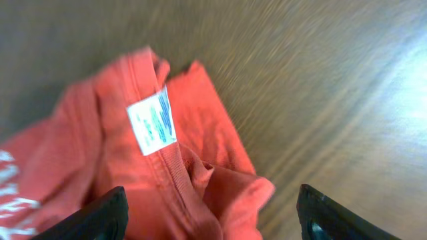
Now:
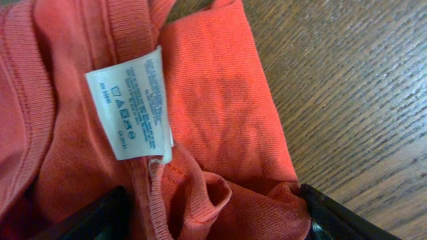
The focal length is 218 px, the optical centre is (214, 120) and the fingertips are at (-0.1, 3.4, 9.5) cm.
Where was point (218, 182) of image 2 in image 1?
[205, 163]
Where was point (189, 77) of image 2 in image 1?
[180, 109]
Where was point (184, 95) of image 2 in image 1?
[178, 119]
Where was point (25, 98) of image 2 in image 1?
[85, 135]
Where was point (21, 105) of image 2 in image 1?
[83, 138]
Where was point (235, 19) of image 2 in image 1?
[202, 76]
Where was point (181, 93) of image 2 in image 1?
[177, 118]
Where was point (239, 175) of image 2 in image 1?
[217, 161]
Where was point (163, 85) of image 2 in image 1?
[169, 108]
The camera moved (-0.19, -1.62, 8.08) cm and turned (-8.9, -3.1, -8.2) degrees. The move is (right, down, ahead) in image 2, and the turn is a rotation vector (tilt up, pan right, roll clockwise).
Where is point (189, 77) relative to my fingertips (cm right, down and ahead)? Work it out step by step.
In image 1: (180, 109)
Lens distortion: small
With the camera's turn undone = (180, 109) rotated by (8.9, 3.1, 8.2) degrees = (196, 71)
Shift in x = 196 - 189 = 7 px, too small to triangulate
Depth ≈ 9.1 cm
Right of the camera = (x - centre x) · depth / focal length = (189 - 214) · 9.1 / 218 = -1.0 cm
Down from the camera = (y - centre y) · depth / focal length = (77 - 120) · 9.1 / 218 = -1.8 cm
Offset = (right, down, depth) - fingertips = (-1.0, -1.8, 9.1) - (-0.1, 3.4, 9.5) = (-0.9, -5.2, -0.4) cm
Between the fingers? no
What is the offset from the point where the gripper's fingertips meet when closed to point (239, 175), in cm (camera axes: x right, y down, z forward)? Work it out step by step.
In image 1: (217, 161)
Lens distortion: small
With the camera's turn undone = (217, 161) rotated by (8.9, 3.1, 8.2) degrees = (225, 128)
Shift in y = 128 - 175 = -47 px
Pixels from centre = 128 - 120 = 8 px
Depth = (focal length · move down - pixels from centre · move ahead) / shift = (218 · (-1.62) - 8 · 8.08) / (-47) = (-353.16 - 64.64) / (-47) = -417.8 / (-47) = 8.9 cm
Right of the camera = (x - centre x) · depth / focal length = (239 - 214) · 8.9 / 218 = 1.0 cm
Down from the camera = (y - centre y) · depth / focal length = (175 - 120) · 8.9 / 218 = 2.2 cm
Offset = (right, down, depth) - fingertips = (1.0, 2.2, 8.9) - (-0.1, 3.4, 9.5) = (1.1, -1.2, -0.6) cm
Between the fingers? maybe
